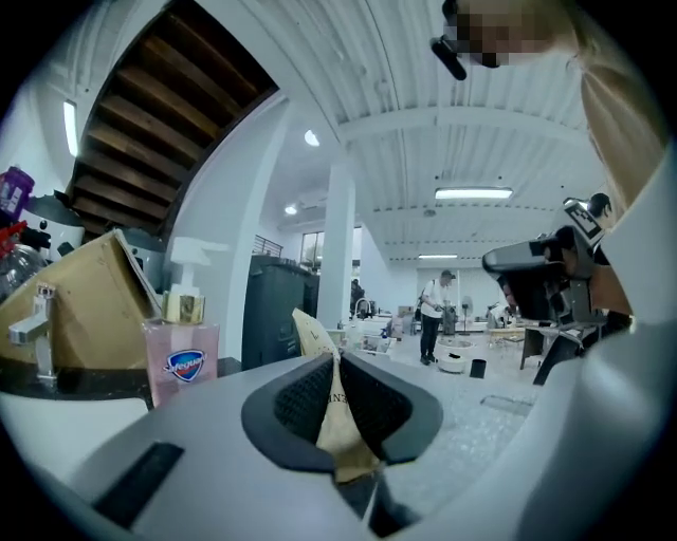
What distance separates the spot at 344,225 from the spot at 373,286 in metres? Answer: 4.81 meters
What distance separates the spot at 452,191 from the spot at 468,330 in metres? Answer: 5.59 meters
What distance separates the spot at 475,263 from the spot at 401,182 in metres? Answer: 5.12 meters
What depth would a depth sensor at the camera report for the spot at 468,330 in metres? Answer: Roughly 4.87 meters.
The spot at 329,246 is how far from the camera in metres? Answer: Estimated at 1.52 meters.
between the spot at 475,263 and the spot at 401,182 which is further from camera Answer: It would be the spot at 475,263.
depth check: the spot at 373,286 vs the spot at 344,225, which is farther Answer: It's the spot at 373,286.
